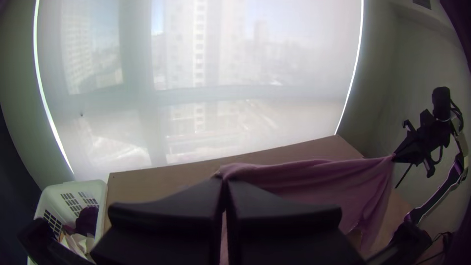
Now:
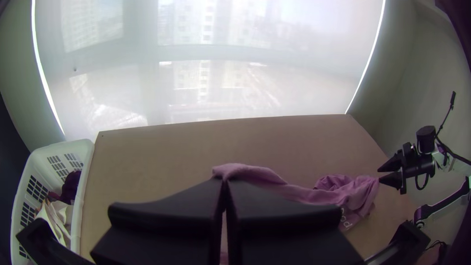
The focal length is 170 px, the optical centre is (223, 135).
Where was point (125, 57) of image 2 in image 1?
[127, 104]
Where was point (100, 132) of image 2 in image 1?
[111, 173]
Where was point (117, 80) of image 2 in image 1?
[122, 124]
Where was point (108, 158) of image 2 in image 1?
[121, 197]
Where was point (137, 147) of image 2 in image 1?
[147, 187]
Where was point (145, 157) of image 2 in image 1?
[155, 196]
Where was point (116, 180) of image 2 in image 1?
hidden
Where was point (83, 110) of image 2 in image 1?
[91, 150]
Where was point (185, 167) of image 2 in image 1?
hidden
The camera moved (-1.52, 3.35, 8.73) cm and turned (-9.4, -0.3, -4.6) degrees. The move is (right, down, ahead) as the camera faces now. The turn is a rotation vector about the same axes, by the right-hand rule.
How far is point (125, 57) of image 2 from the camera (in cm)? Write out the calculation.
Same point in image 1: (127, 104)
Lens distortion: too large to triangulate
Depth by eye ≈ 53.7 cm
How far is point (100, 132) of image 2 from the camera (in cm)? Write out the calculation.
Same point in image 1: (111, 173)
Lens distortion: too large to triangulate
Depth by eye ≈ 48.1 cm
